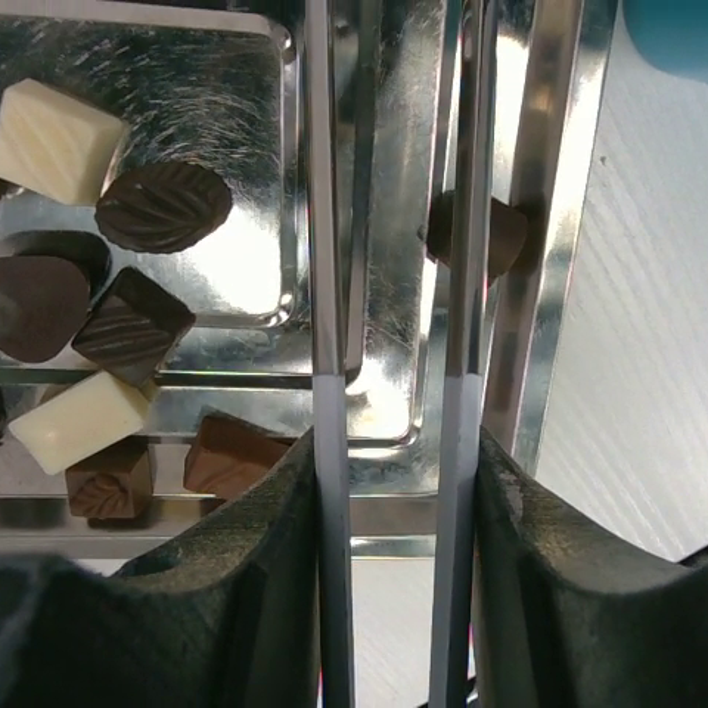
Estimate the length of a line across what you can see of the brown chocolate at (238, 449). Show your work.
Physical size ≈ 2.5 cm
Edges: (220, 496), (249, 423)
Apparent size = √((249 − 220)² + (496 − 423)²) = 79 px
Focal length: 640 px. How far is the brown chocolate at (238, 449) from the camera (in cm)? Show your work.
Distance from the camera = focal length × physical size / apparent size = 640 × 2.5 / 79 = 20.3 cm
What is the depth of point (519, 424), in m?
0.22
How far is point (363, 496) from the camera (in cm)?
23.4
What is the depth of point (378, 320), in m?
0.21
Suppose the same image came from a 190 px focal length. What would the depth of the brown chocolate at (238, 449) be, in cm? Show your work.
Distance from the camera = focal length × physical size / apparent size = 190 × 2.5 / 79 = 6.0 cm
